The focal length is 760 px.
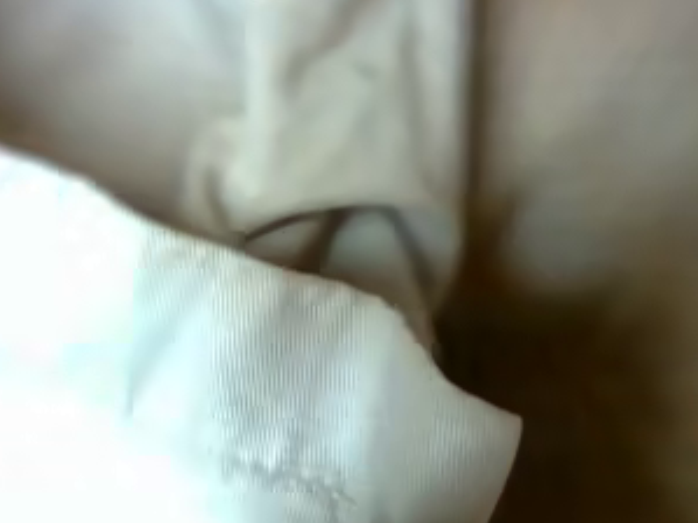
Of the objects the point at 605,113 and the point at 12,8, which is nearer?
the point at 605,113

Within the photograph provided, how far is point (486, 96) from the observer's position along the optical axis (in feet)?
0.493

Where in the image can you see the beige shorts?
(316, 477)

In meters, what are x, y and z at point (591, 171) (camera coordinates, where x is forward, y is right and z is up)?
(0.145, 0.047, 0.017)

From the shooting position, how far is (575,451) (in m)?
0.148

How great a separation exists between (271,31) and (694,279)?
9.7 centimetres

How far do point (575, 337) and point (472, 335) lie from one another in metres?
0.021

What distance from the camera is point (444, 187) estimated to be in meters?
0.150

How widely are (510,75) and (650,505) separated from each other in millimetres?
90

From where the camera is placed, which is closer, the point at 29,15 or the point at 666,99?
the point at 666,99

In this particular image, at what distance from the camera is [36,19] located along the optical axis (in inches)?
7.36

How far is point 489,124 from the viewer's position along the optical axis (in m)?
0.150

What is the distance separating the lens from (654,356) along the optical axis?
0.468 feet

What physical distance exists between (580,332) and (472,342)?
0.072 ft

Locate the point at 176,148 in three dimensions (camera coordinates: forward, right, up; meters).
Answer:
(0.174, -0.037, 0.025)

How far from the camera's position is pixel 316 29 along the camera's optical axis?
0.512ft

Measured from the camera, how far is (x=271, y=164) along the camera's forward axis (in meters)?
0.158
